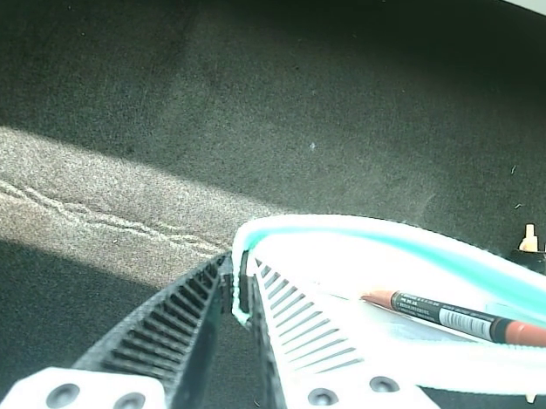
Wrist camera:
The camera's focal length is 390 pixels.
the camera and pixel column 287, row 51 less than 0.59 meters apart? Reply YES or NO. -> YES
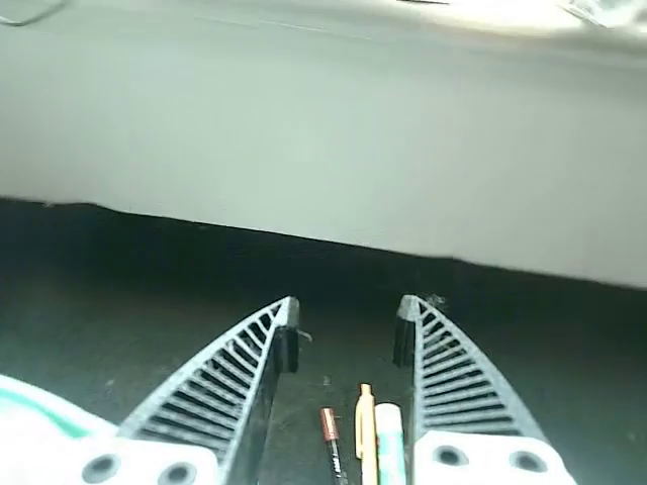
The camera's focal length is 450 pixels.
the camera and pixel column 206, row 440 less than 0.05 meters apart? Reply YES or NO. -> NO
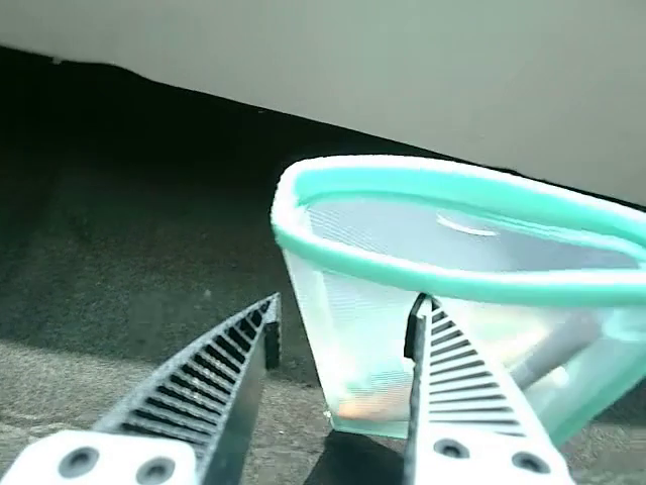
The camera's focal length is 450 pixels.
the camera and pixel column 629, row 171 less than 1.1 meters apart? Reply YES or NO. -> YES
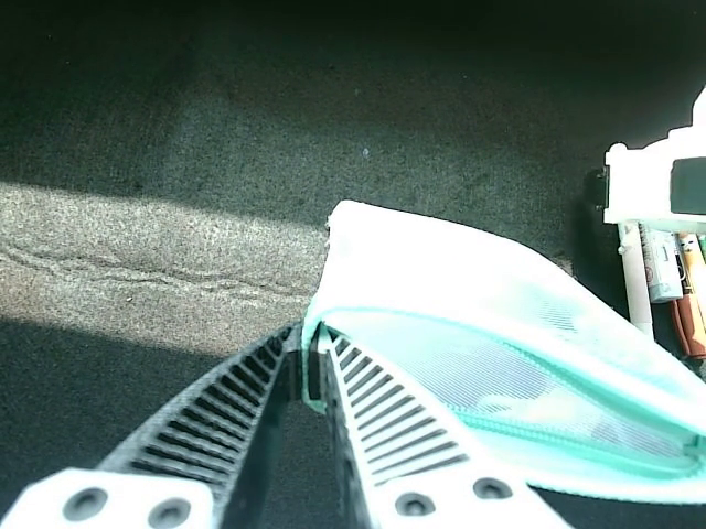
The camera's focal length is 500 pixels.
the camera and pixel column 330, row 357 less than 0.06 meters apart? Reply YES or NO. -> NO
